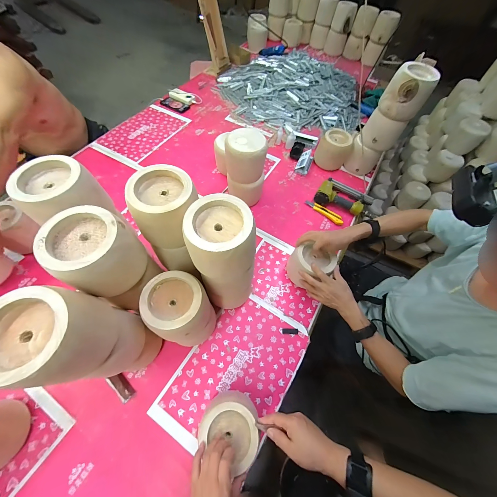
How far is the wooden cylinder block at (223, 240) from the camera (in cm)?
42.8
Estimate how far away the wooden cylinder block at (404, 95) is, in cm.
76.1
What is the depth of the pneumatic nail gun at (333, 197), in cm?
90.7
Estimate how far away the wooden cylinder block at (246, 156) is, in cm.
74.4
